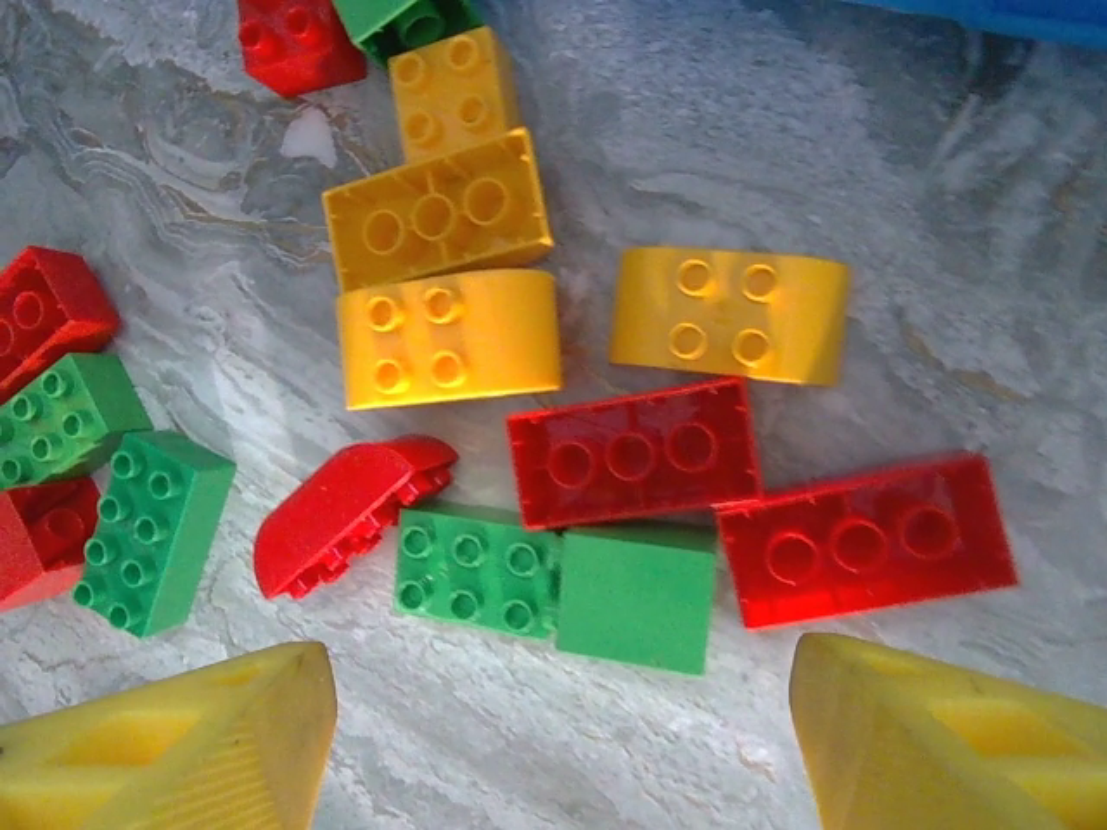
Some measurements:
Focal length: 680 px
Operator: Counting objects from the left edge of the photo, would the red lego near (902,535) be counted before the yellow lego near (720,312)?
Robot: no
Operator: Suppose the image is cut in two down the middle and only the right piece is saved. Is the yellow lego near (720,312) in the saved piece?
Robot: yes
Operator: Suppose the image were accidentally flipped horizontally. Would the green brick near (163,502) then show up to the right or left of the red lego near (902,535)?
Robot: right
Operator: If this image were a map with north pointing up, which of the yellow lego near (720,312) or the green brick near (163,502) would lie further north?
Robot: the yellow lego
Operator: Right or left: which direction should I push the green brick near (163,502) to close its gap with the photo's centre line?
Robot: right
